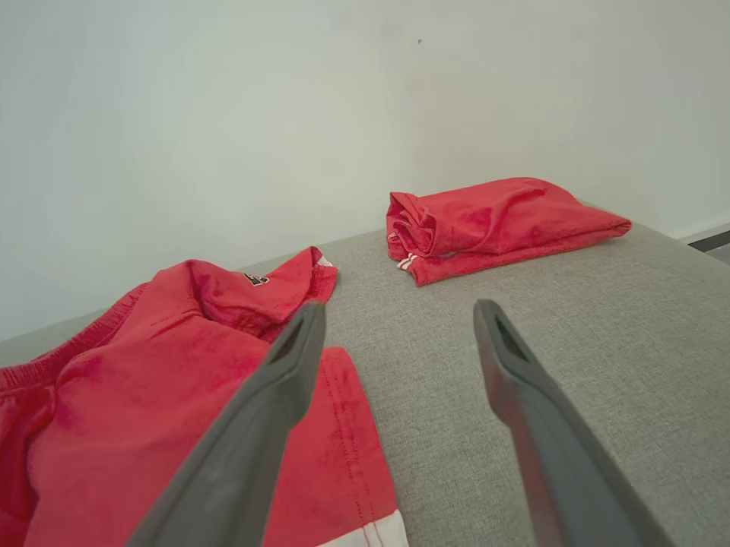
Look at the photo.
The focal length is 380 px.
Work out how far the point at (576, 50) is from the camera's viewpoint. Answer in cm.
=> 54.3 centimeters
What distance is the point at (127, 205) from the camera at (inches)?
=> 22.7 inches
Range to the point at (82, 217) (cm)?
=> 57.7 centimeters
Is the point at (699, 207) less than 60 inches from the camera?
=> yep
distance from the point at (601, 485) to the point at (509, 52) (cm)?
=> 63.0 centimeters
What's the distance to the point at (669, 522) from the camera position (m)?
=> 0.139 meters
